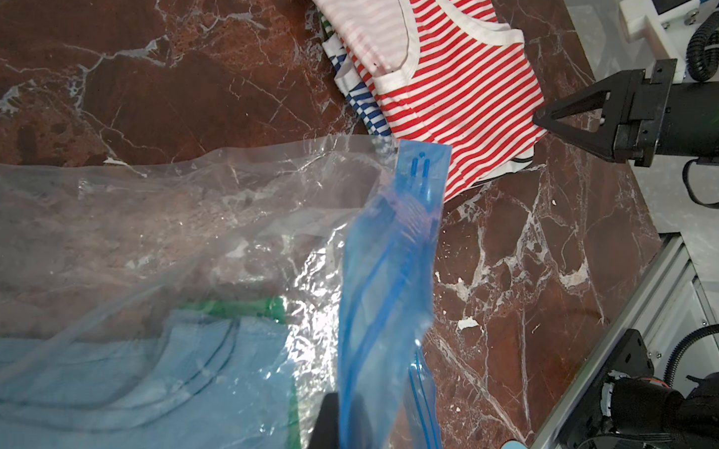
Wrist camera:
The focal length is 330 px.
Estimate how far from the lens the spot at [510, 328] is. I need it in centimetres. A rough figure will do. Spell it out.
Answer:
Thirty-eight centimetres
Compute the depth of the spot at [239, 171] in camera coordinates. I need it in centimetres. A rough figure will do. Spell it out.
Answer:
Twenty-six centimetres
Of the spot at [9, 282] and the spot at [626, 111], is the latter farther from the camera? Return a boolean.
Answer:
True
